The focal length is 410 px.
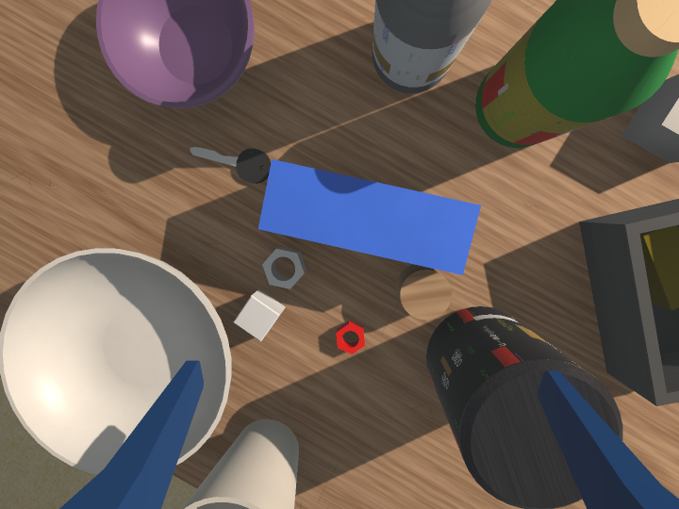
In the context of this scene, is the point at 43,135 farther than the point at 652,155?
Yes

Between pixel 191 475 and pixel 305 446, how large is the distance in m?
0.093

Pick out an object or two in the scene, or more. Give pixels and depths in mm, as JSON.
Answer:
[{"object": "nut", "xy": [347, 345], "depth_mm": 294}, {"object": "can", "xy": [505, 406], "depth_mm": 187}, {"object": "block", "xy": [369, 217], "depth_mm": 229}, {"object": "bottle", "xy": [578, 69], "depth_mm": 168}, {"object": "cylinder", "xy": [423, 291], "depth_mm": 264}]

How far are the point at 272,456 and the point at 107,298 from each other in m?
0.164

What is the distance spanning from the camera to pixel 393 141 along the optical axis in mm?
283

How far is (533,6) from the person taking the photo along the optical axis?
26.8 centimetres

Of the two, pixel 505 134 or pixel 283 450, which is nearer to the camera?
pixel 505 134

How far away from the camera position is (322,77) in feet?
0.921

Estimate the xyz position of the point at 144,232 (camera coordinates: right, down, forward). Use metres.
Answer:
(-0.142, -0.016, 0.300)

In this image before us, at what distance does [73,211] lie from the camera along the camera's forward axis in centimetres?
30.1

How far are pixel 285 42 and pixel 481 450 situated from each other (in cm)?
27.0

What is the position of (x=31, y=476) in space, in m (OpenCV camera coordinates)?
(-0.878, 0.633, 1.177)

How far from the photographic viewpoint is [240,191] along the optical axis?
29.3 centimetres

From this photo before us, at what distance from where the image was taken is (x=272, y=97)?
0.932ft

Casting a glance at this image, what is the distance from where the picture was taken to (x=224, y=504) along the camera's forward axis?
0.275m

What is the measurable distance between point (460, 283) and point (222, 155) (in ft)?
0.627

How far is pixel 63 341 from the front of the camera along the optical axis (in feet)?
0.986
